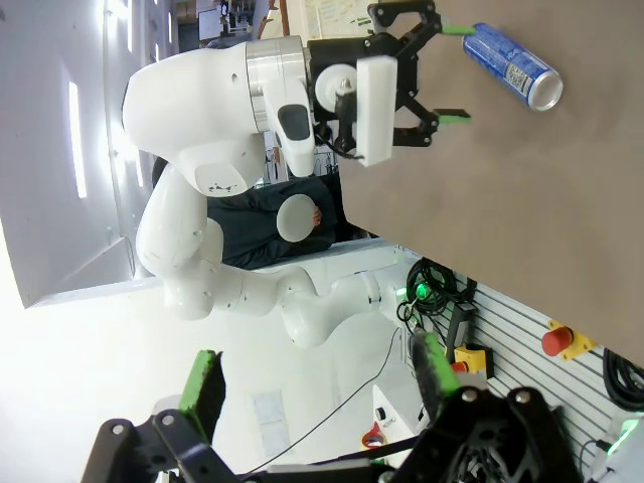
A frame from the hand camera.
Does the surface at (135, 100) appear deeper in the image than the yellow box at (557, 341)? No.
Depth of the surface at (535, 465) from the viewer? Roughly 6.8 cm from the viewpoint.
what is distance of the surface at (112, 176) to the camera Its depth is about 350.9 cm.
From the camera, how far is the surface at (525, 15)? Close to 31.6 cm.
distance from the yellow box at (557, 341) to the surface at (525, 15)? Estimated: 42.5 cm.
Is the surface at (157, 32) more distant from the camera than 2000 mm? Yes.
